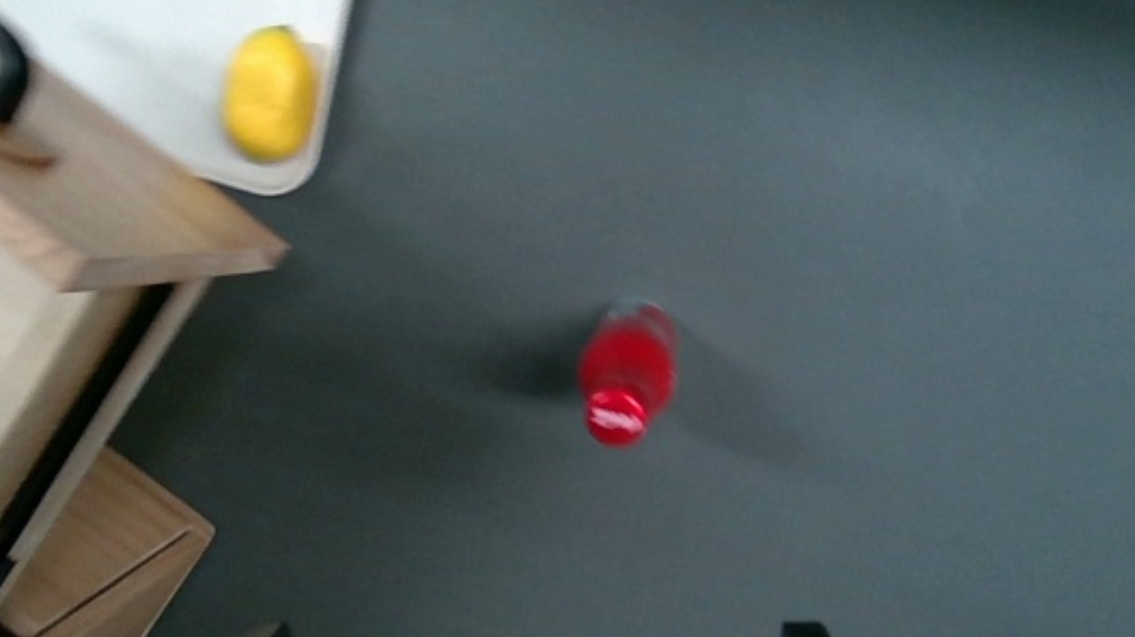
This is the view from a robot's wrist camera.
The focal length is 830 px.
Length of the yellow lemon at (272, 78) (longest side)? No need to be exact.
About 8 centimetres, I think.
